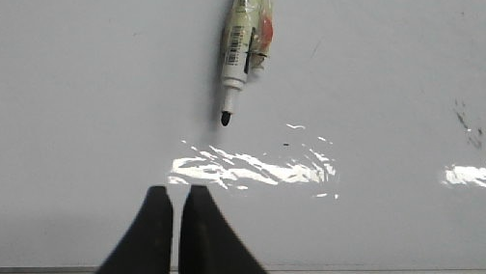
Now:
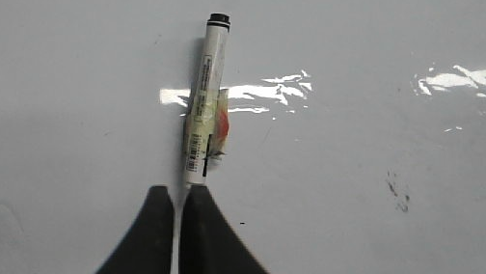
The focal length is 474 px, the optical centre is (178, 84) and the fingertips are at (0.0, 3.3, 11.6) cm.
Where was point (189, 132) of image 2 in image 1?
[230, 26]
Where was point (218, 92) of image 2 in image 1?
out of view
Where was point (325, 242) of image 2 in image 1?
[385, 176]
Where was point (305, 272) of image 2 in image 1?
[363, 210]
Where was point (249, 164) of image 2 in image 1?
[295, 79]
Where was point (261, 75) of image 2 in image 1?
out of view
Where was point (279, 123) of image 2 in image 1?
[328, 39]
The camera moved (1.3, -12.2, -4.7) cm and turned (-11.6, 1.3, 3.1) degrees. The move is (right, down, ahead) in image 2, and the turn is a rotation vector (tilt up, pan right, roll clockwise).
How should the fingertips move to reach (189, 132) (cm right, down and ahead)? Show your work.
In image 1: (230, 26)
Lens distortion: small
Without the rotation = (230, 26) rotated by (11.6, -1.3, -3.1) degrees = (215, -78)
Disparity in y = -78 - 132 = -210 px
Pixels from centre = -78 - 84 = -162 px
Depth = (focal length · move down - pixels from centre · move ahead) / disparity = (474 · (-12.2) - (-162) · (-4.7)) / (-210) = (-5782.8 - 761.4) / (-210) = -6544.2 / (-210) = 31.2 cm
Right of the camera = (x - centre x) · depth / focal length = (189 - 178) · 31.2 / 474 = 0.7 cm
Down from the camera = (y - centre y) · depth / focal length = (132 - 84) · 31.2 / 474 = 3.2 cm
From the fingertips = (right, down, depth) - fingertips = (0.7, 3.2, 31.2) - (0.0, 3.3, 11.6) = (0.7, -0.1, 19.6) cm
Between the fingers? no
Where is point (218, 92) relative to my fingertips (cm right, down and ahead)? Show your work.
In image 1: out of view, so can't triangulate
Estimated depth ≈ 31.8 cm
Right of the camera = (x - centre x) · depth / focal length = (218 - 178) · 31.8 / 474 = 2.7 cm
Down from the camera = (y - centre y) · depth / focal length = (92 - 84) · 31.8 / 474 = 0.5 cm
From the fingertips = (right, down, depth) - fingertips = (2.7, 0.5, 31.8) - (0.0, 3.3, 11.6) = (2.7, -2.8, 20.2) cm
Between the fingers? no
